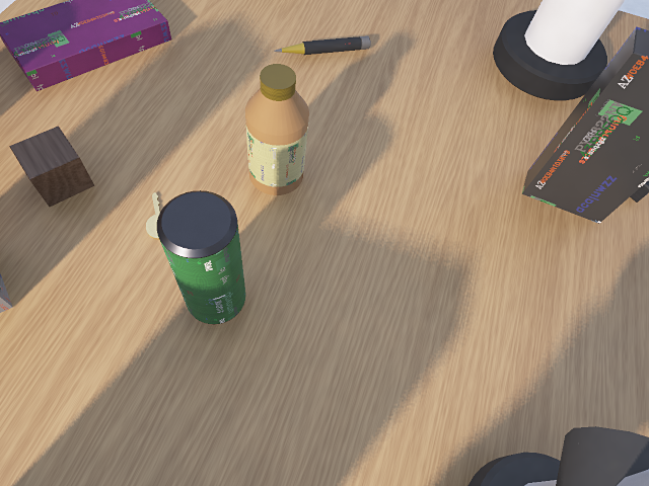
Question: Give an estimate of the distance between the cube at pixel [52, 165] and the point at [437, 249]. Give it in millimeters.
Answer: About 371 mm

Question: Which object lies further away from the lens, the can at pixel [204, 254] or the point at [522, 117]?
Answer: The point at [522, 117]

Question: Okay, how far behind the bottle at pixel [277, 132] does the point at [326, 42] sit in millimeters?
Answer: About 181 mm

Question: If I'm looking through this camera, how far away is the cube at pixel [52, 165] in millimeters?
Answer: About 434 mm

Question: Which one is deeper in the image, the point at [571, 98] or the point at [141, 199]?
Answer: The point at [571, 98]

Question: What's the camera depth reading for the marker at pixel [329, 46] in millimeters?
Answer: About 598 mm

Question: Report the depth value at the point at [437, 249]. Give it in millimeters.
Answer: About 484 mm

